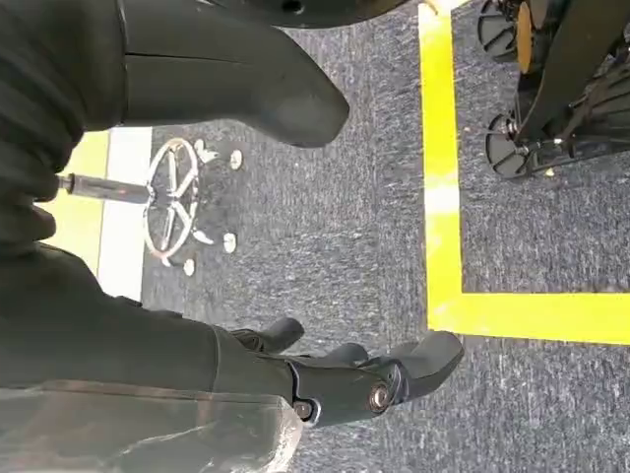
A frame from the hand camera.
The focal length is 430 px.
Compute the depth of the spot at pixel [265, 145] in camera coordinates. The estimated depth of the spot at pixel [265, 145] from the camera is 103 cm.
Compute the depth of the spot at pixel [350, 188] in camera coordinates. The estimated depth of the spot at pixel [350, 188] from the camera is 82 cm.
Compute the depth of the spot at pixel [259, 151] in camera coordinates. The estimated depth of the spot at pixel [259, 151] from the camera is 104 cm.
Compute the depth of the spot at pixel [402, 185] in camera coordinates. The estimated depth of the spot at pixel [402, 185] from the camera is 74 cm.
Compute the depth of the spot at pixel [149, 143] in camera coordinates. The estimated depth of the spot at pixel [149, 143] from the camera is 144 cm.
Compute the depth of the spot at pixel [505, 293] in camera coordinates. The estimated depth of the spot at pixel [505, 293] from the camera is 59 cm.
